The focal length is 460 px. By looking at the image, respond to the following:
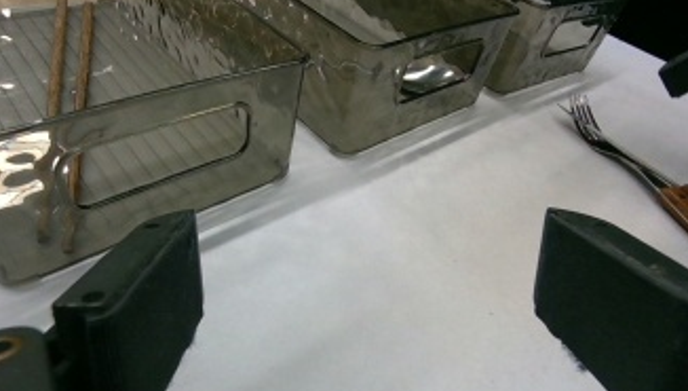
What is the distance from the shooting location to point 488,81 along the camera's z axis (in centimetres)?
38.7

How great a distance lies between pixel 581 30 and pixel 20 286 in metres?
0.44

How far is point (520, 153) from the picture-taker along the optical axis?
335 mm

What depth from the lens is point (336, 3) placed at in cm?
45.9

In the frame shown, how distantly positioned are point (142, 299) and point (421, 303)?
0.565ft

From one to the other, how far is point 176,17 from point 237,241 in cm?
17.5

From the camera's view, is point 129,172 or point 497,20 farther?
point 497,20

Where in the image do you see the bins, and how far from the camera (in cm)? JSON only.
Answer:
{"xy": [364, 106], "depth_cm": 26.7}

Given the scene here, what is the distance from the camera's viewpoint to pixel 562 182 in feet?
1.04

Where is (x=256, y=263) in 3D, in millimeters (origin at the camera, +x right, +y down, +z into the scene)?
(-43, 33, 221)

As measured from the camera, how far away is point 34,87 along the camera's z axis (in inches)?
11.14

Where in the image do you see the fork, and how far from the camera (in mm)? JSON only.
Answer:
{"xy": [615, 149], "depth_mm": 351}

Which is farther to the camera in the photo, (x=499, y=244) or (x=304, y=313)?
(x=499, y=244)

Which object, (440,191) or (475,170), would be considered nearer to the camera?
(440,191)

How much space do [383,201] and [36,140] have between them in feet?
0.57

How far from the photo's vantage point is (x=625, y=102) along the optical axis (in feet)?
1.41

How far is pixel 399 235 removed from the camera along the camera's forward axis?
0.831ft

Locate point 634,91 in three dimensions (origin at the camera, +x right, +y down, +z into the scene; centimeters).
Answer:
(28.2, -10.1, 45.1)

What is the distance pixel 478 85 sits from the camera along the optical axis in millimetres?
351
